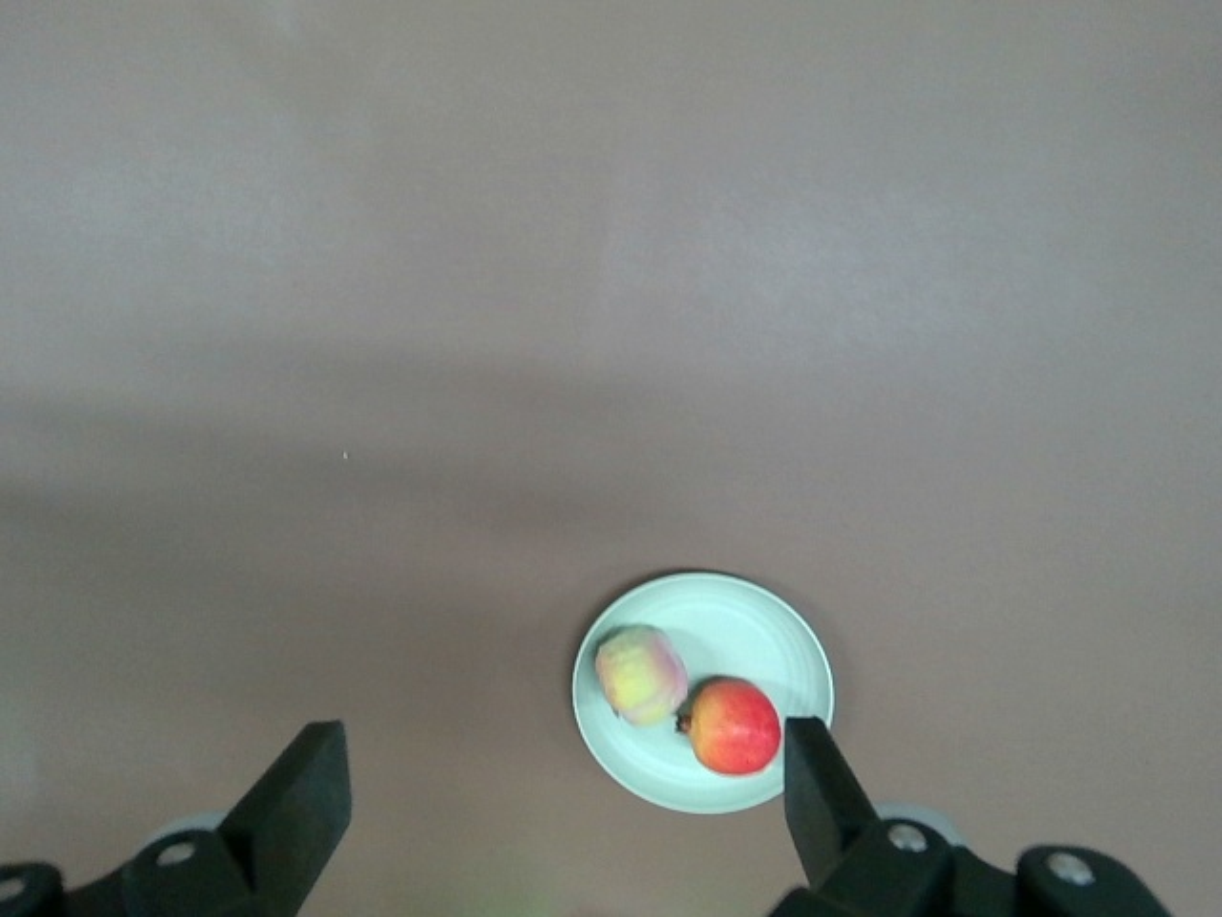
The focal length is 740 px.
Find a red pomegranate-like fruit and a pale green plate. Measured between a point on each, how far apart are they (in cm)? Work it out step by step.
Red pomegranate-like fruit: pixel (732, 725), depth ≈ 59.4 cm
Pale green plate: pixel (728, 625), depth ≈ 64.0 cm
Difference across the image ≈ 7.1 cm
Depth difference = 64.0 - 59.4 = 4.6 cm
Total distance = √(difference across the image² + depth difference²) = √(7.1² + 4.6²) = 8.5 cm
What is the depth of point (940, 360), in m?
0.582
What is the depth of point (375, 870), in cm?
73.6
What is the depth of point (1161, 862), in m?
0.640
